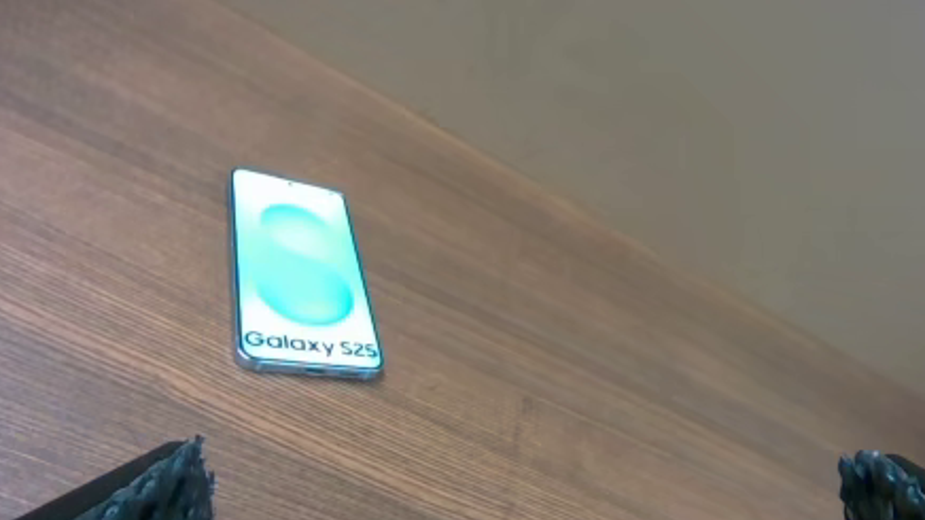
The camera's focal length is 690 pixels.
the phone at 302,304 axial distance ahead of gripper	0.221 m
the phone at 302,304 side relative to gripper (left/right)	left
